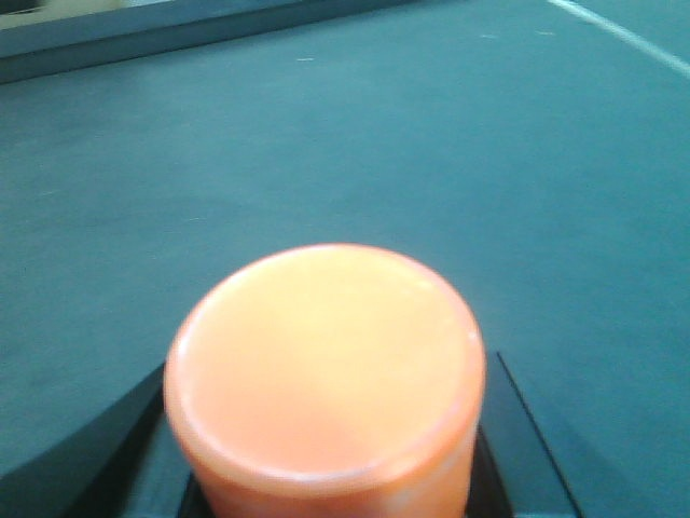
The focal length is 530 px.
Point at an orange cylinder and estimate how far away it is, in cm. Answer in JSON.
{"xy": [325, 372], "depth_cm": 7.8}
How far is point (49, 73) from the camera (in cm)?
83.5
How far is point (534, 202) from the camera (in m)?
0.584
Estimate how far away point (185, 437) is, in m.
0.073
